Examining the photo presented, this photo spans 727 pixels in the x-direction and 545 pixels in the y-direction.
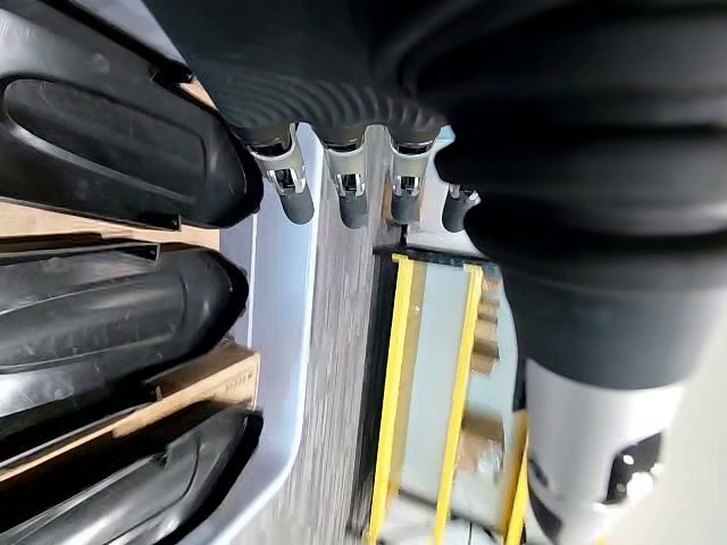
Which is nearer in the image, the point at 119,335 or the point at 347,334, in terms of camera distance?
the point at 119,335

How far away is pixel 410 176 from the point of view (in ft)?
0.512

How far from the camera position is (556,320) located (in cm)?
5.9

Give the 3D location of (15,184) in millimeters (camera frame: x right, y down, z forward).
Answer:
(-265, -80, 263)

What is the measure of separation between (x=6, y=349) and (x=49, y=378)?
41mm

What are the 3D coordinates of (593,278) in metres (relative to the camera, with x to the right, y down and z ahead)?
(0.032, -0.002, 0.051)

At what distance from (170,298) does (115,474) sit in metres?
0.170

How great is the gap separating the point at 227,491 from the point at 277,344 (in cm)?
16.6

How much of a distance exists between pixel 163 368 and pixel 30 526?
0.557ft

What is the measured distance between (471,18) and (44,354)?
14.52 inches

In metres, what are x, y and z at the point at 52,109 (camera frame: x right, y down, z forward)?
(-0.251, -0.144, 0.279)

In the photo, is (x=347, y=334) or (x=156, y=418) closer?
(x=156, y=418)

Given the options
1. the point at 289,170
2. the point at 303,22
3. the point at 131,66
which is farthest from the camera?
the point at 131,66

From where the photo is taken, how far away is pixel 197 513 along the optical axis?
0.358 m

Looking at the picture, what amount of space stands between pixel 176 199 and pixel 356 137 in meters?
0.327

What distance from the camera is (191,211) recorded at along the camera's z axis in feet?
1.317

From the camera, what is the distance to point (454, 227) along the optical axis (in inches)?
6.35

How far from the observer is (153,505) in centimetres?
31.2

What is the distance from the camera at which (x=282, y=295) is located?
1.478 feet

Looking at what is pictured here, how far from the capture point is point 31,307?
0.876ft

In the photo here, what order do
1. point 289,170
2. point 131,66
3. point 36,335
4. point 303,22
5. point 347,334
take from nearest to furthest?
point 303,22, point 289,170, point 36,335, point 131,66, point 347,334

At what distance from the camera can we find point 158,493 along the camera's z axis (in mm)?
314
